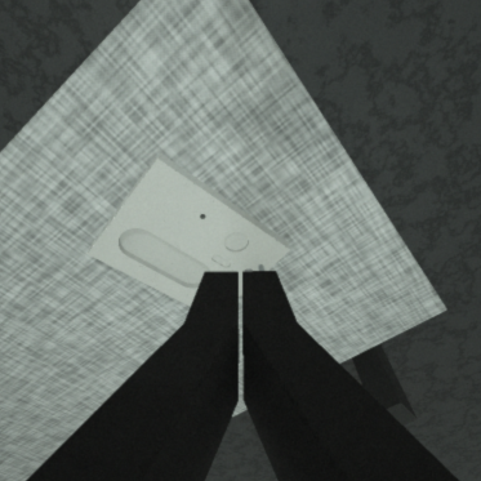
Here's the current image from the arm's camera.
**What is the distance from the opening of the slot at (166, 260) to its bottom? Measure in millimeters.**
Around 10 mm.

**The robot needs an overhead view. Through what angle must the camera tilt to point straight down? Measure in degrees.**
Around 35°.

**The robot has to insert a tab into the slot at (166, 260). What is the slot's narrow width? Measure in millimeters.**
Around 51 mm.

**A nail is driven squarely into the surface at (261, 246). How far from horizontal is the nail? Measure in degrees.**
Around 90°.

